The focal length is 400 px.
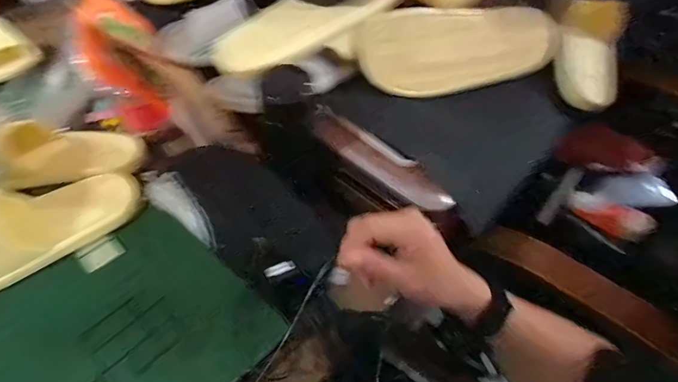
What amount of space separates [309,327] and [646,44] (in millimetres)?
668

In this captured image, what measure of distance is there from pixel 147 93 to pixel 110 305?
258 mm

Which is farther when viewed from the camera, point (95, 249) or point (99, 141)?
point (99, 141)

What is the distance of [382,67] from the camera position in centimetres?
50.8

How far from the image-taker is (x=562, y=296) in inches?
21.47

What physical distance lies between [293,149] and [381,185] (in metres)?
0.127

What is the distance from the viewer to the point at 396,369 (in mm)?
449

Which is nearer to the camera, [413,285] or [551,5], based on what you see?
[413,285]

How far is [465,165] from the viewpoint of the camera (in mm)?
808

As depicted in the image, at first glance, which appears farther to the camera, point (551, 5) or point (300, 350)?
point (551, 5)

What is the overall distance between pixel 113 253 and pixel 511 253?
54.2 cm

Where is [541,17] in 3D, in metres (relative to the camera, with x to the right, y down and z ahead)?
(0.266, -0.229, 0.532)

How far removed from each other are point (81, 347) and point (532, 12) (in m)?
0.674

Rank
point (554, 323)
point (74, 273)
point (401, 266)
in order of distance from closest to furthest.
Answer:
point (401, 266), point (554, 323), point (74, 273)

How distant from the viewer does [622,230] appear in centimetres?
68.4

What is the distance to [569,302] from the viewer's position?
542 millimetres

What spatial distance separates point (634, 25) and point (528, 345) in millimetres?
524

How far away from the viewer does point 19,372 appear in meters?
0.397

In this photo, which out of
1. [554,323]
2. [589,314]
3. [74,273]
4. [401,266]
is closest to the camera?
[401,266]

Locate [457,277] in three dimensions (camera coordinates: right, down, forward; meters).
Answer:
(0.102, 0.076, 0.347)

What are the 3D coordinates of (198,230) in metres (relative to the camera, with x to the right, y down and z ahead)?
(-0.179, 0.049, 0.495)

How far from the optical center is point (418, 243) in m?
0.320

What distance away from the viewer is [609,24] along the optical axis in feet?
2.135
